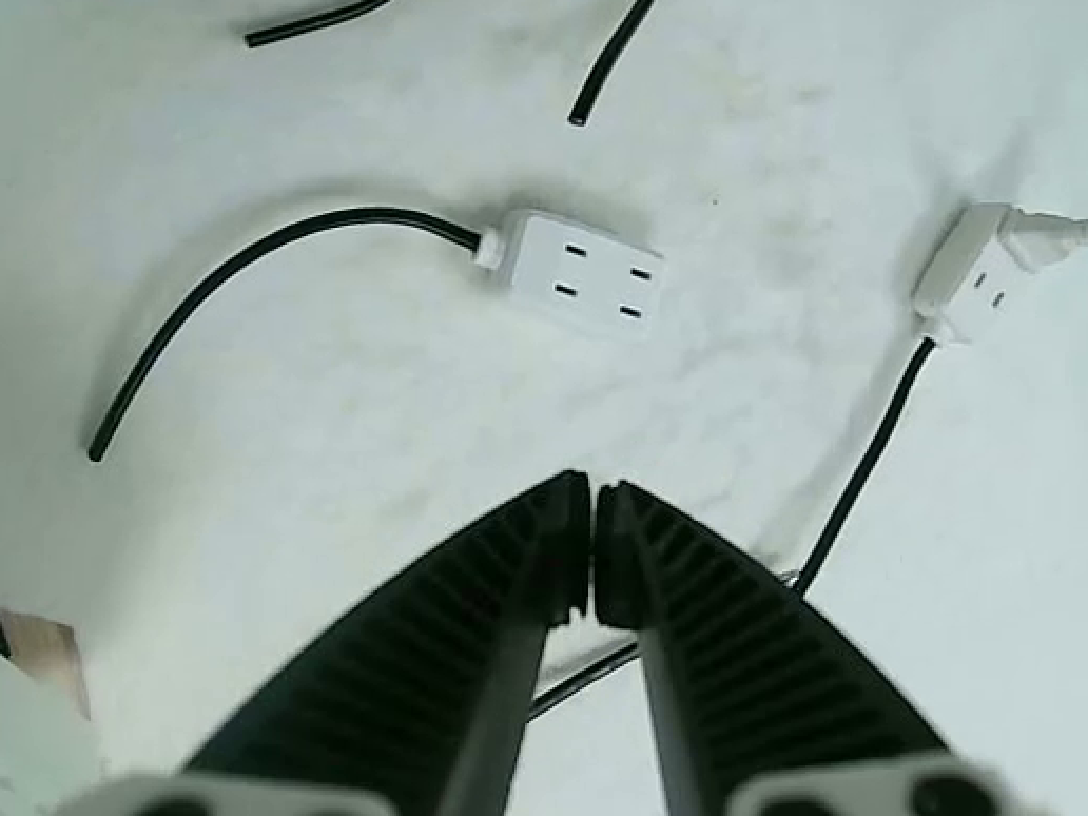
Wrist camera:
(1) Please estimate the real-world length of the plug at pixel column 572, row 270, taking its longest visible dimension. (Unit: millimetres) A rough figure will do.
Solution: 53 mm
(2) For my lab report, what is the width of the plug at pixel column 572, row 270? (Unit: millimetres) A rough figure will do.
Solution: 27 mm
